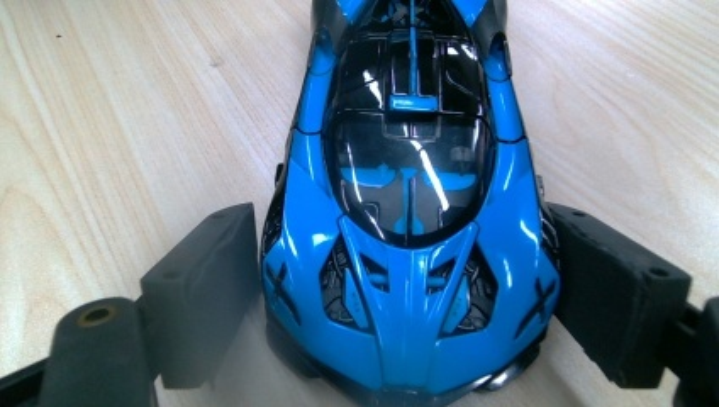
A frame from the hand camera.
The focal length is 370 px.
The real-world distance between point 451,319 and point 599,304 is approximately 2.8 centimetres.
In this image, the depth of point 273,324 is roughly 7.5 centimetres.
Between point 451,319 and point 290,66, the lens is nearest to point 451,319.
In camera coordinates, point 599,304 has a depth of 6.7 centimetres.
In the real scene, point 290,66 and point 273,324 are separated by 10.7 centimetres, point to point.
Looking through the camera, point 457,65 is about 8.5 centimetres away.
